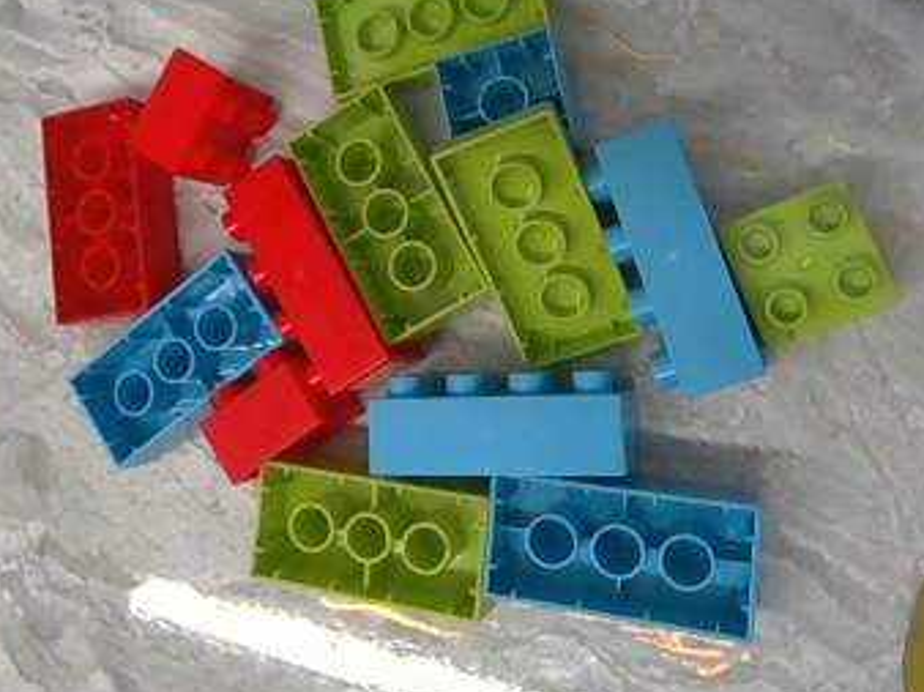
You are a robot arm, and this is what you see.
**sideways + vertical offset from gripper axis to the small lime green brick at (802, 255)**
The gripper should go 10.0 centimeters to the right and 4.1 centimeters down.

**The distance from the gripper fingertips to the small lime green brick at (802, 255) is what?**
Estimated at 18.8 centimeters.

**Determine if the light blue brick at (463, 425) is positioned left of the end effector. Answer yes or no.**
no

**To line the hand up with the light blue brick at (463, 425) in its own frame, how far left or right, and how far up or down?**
Aligning the claw with the light blue brick at (463, 425) in the gripper's frame takes 2.2 centimeters to the right and 8.3 centimeters down.

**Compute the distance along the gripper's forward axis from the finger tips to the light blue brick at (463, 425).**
Roughly 14.7 centimeters ahead of the tips.

